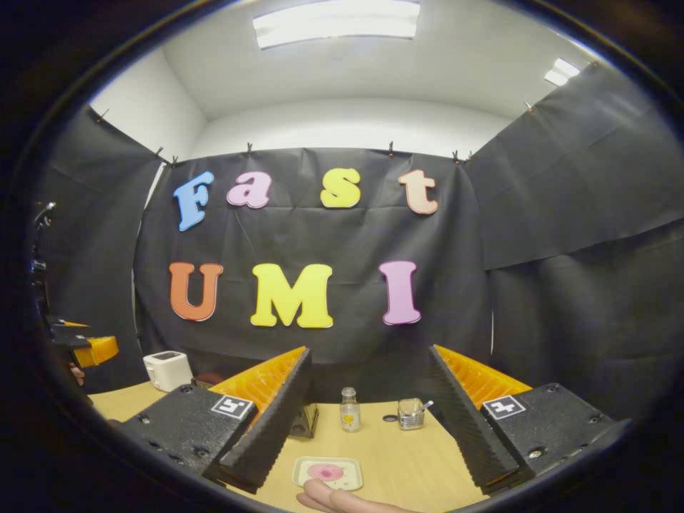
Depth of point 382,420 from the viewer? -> Around 56.6cm.
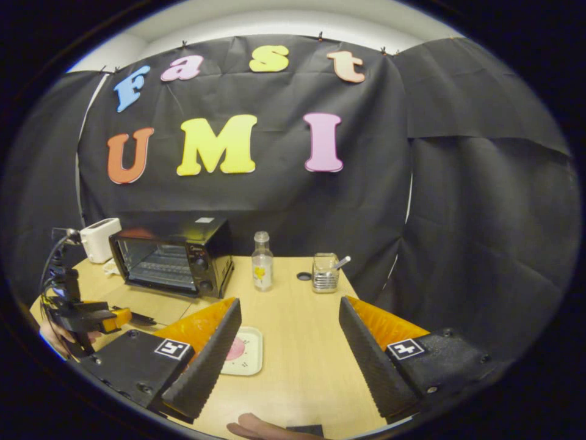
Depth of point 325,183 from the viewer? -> Around 80.4cm.
